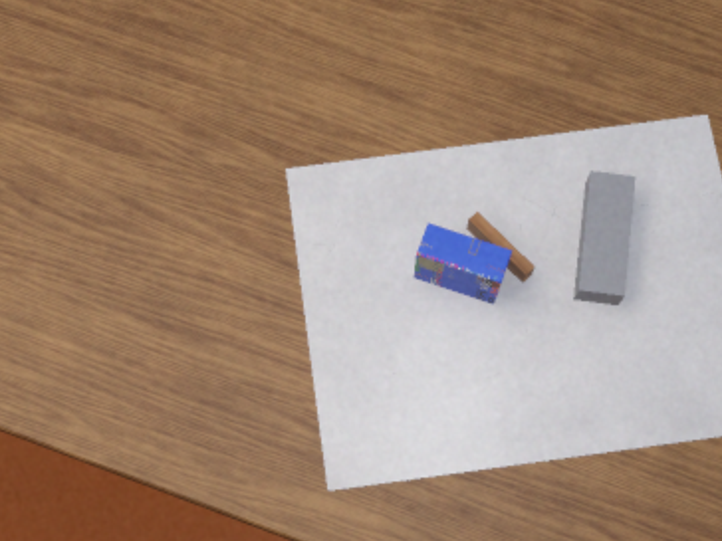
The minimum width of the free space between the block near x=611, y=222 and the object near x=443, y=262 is 0.06 m.
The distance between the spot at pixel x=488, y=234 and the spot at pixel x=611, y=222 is 0.11 m.
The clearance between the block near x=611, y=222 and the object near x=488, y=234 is 0.04 m.
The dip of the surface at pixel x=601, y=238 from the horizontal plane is 0 deg.
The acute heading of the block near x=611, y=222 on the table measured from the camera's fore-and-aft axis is 10 deg.
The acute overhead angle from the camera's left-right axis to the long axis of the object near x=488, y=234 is 47 deg.
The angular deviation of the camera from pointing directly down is 20 deg.
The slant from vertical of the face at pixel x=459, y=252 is 90 deg.
